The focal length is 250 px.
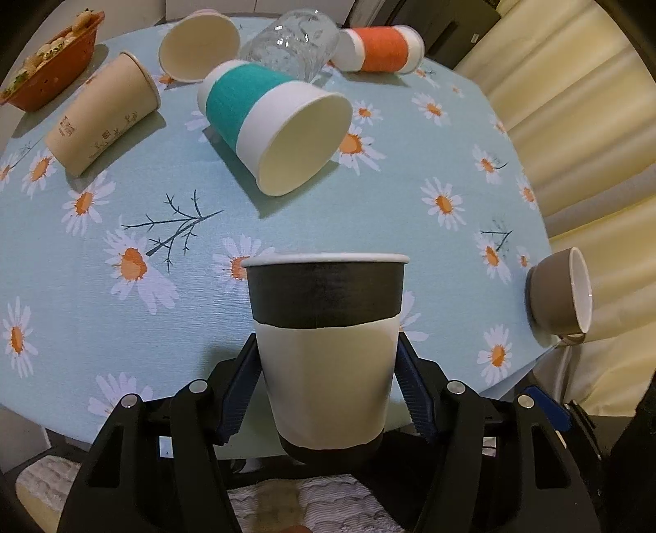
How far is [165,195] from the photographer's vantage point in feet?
0.46

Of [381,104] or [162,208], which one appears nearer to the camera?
[162,208]

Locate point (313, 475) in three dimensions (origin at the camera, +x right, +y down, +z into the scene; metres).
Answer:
(-0.031, 0.385, 0.372)

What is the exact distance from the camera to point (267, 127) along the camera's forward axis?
10.4cm

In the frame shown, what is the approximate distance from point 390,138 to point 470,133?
15.7 centimetres

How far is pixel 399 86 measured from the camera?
0.24 meters

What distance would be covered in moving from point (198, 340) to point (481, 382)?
230 millimetres

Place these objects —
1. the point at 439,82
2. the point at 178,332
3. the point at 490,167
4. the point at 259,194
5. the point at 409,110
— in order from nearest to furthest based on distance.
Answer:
the point at 178,332, the point at 259,194, the point at 409,110, the point at 490,167, the point at 439,82

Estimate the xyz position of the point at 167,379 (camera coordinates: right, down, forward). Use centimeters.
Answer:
(-9.5, 6.2, 11.8)

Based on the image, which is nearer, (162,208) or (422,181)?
(162,208)

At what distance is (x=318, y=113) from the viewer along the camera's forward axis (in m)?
0.11

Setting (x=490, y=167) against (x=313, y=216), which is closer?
(x=313, y=216)

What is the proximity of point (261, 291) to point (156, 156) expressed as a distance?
0.15 m

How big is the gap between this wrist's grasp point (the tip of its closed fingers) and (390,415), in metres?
0.08

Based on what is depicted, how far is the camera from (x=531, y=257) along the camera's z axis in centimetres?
25.1

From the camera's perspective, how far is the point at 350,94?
0.21 meters

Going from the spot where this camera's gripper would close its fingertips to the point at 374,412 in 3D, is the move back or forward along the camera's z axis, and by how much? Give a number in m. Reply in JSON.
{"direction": "back", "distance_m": 0.039}

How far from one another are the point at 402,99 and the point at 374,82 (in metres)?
0.04

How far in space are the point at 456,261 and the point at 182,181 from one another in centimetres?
22.5

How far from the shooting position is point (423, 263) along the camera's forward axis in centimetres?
18.8

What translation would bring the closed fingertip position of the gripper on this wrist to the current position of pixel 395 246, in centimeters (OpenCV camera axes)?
(4.9, -5.5, 5.3)

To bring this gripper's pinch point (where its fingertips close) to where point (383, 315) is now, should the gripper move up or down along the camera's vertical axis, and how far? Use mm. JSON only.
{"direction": "up", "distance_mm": 20}

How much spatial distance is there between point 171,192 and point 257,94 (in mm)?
87

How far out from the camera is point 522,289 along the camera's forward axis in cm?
23.0

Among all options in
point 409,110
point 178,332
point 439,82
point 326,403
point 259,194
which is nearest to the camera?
point 326,403

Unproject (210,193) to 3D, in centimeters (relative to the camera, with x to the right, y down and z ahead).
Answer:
(-7.9, -5.4, 15.0)

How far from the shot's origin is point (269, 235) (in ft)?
0.51
